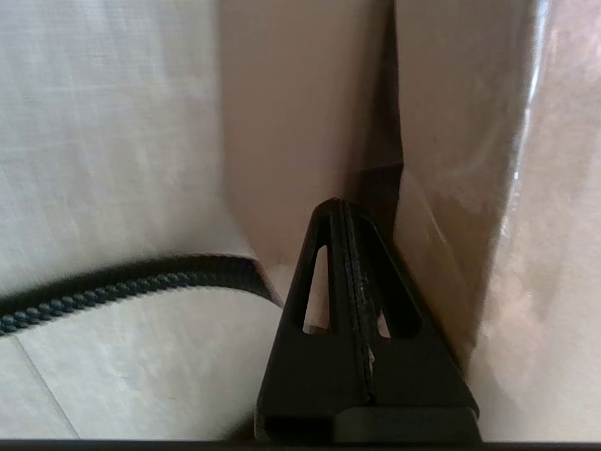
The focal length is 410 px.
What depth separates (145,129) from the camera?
9.23 inches

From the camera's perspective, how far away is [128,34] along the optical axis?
0.682 ft

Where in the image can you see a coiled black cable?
[113,285]

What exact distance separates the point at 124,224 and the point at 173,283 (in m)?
0.048

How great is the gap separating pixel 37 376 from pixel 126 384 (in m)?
0.065

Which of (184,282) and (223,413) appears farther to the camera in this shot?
(223,413)

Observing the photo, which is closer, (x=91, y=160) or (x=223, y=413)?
(x=91, y=160)

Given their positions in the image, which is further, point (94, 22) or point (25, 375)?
point (25, 375)

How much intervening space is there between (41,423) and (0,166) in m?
0.217

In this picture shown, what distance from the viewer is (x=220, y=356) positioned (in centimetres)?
36.5

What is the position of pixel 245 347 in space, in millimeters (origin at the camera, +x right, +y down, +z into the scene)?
(-52, 112, 375)

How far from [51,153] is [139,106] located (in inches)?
2.05

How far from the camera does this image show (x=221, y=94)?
0.241 meters

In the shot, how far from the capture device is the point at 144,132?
235 mm

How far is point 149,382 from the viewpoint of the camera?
0.342 meters

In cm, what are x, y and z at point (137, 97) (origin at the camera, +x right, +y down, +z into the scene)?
(-8.9, -6.9, 22.5)

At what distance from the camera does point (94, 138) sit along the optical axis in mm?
225

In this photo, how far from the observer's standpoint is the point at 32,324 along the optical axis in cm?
24.5
